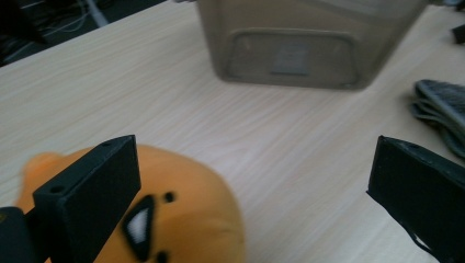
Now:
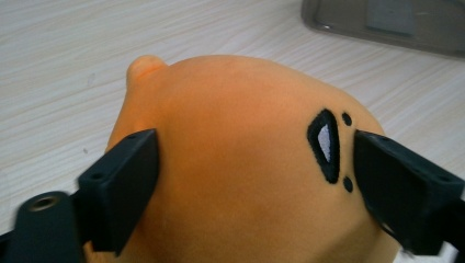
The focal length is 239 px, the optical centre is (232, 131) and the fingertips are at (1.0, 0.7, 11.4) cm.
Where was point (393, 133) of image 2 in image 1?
[289, 167]
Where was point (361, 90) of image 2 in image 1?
[264, 132]
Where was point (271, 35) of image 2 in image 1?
[189, 92]
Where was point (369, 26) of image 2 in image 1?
[271, 72]
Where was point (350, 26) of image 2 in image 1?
[256, 74]
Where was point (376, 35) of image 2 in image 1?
[277, 79]
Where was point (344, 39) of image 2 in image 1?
[252, 86]
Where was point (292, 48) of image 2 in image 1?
[207, 102]
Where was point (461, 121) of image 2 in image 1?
[344, 146]
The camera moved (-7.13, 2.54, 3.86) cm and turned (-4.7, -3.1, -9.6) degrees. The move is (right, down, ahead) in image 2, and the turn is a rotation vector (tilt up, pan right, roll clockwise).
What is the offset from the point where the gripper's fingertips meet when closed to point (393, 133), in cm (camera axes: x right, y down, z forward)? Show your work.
Same point in image 1: (289, 167)
Lens distortion: small
Without the rotation = (289, 167) rotated by (4.7, 3.1, 9.6) degrees = (297, 158)
Disparity in x = 297 - 393 = -96 px
Pixels from centre = 297 - 232 = 65 px
Depth = (focal length * move right - pixels from centre * move ahead) / disparity = (239 * (-7.13) - 65 * 3.86) / (-96) = (-1704.07 - 250.9) / (-96) = -1954.97 / (-96) = 20.4 cm
Right of the camera = (x - centre x) * depth / focal length = (393 - 232) * 20.4 / 239 = 13.7 cm
Down from the camera = (y - centre y) * depth / focal length = (133 - 131) * 20.4 / 239 = 0.2 cm
From the fingertips = (right, down, depth) - fingertips = (13.7, 0.2, 20.4) - (1.0, 0.7, 11.4) = (12.7, -0.5, 9.0) cm
Is that point where the fingertips would close? no
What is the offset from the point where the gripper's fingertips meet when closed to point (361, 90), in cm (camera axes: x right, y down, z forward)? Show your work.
Same point in image 1: (264, 132)
Lens distortion: small
Without the rotation = (264, 132) rotated by (4.7, 3.1, 9.6) degrees = (278, 119)
Disparity in x = 278 - 361 = -83 px
Pixels from centre = 278 - 232 = 46 px
Depth = (focal length * move right - pixels from centre * move ahead) / disparity = (239 * (-7.13) - 46 * 3.86) / (-83) = (-1704.07 - 177.56) / (-83) = -1881.63 / (-83) = 22.7 cm
Right of the camera = (x - centre x) * depth / focal length = (361 - 232) * 22.7 / 239 = 12.3 cm
Down from the camera = (y - centre y) * depth / focal length = (90 - 131) * 22.7 / 239 = -3.9 cm
From the fingertips = (right, down, depth) - fingertips = (12.3, -3.9, 22.7) - (1.0, 0.7, 11.4) = (11.3, -4.6, 11.3) cm
Is that point where the fingertips would close? no
